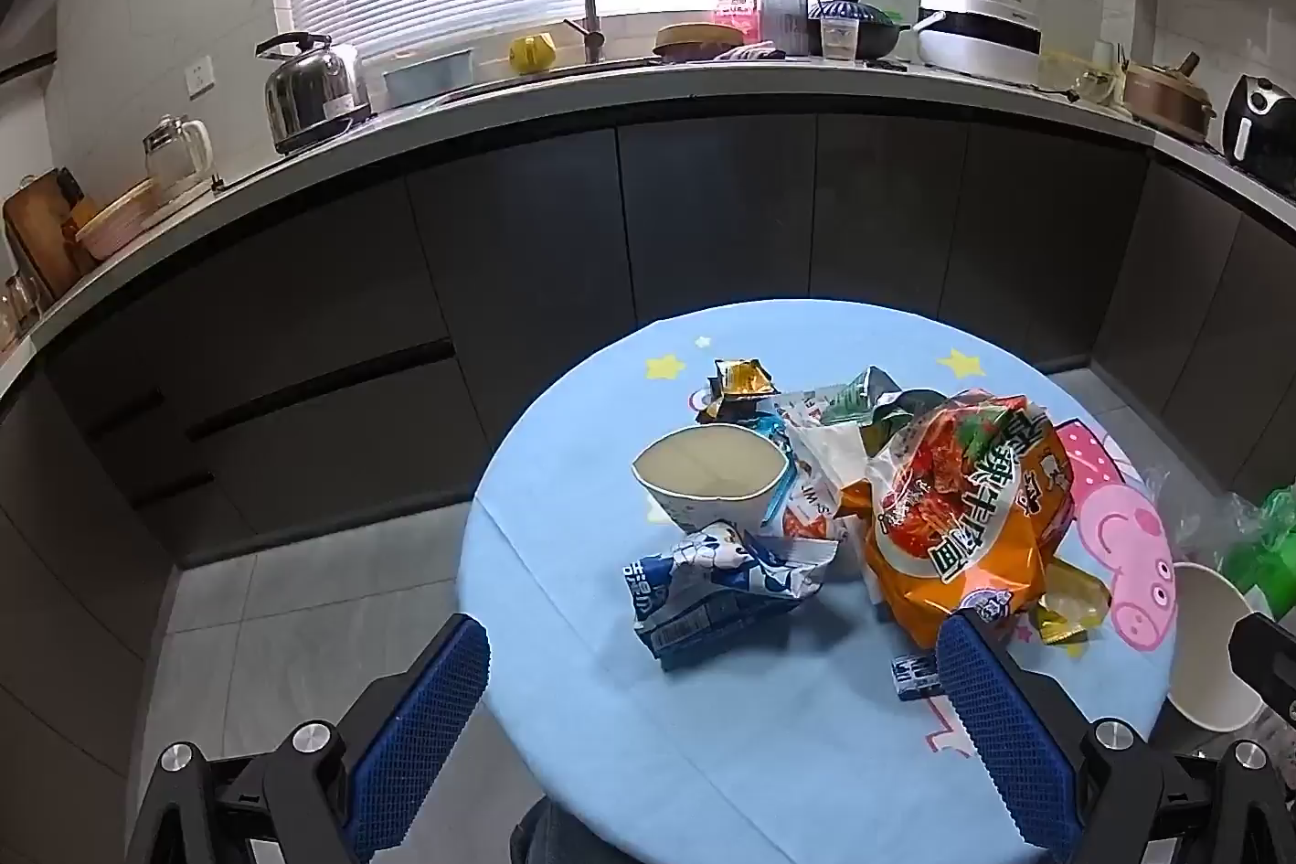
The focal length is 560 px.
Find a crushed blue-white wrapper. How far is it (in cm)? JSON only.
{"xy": [718, 581], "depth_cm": 29.1}
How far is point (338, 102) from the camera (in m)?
0.740
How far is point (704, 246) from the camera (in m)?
0.931
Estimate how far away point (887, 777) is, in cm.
25.7
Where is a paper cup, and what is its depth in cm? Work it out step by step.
Position in the image: (708, 474)
Edge pixels: (645, 448), (771, 503)
Span in pixels = sqrt((771 - 645)^2 + (503 - 448)^2) = 137 px
Physical span: about 8.0 cm
Depth = focal length * physical span / span in pixels = 560 * 8.0 / 137 = 32.7 cm
